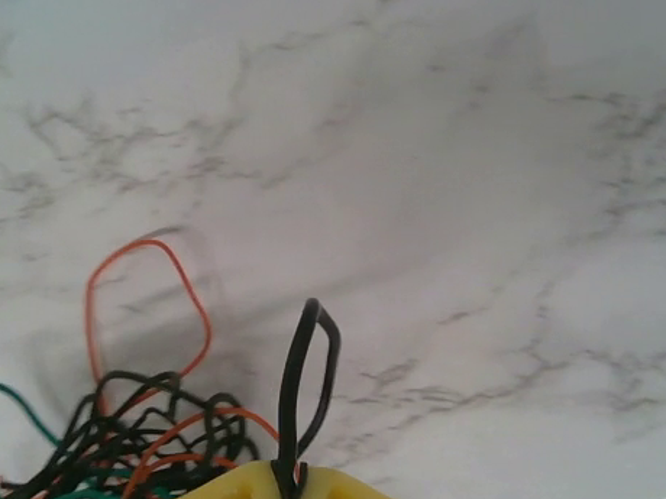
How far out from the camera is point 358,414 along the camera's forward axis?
183 millimetres

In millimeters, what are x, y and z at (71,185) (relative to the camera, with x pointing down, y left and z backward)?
(-24, 99, -210)

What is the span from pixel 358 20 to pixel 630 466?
152 mm

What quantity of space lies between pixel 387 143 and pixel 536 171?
0.143ft

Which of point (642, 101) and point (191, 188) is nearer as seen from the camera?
point (642, 101)

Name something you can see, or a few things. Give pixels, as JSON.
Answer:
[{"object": "black wire", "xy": [306, 378]}]

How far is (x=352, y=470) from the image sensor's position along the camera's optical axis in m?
0.183

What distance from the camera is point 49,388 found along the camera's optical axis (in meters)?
0.215

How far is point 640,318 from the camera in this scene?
0.161 meters

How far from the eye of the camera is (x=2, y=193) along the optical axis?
219mm

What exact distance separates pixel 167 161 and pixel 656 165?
0.491ft

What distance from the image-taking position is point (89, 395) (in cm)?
20.8

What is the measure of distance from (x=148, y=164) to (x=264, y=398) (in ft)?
0.303

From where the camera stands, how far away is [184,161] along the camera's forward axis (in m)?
0.197

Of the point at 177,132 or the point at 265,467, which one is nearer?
the point at 265,467

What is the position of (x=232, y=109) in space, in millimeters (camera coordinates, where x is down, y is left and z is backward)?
(-47, 34, -192)

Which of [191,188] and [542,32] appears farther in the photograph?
[191,188]

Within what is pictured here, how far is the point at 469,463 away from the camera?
17.4cm
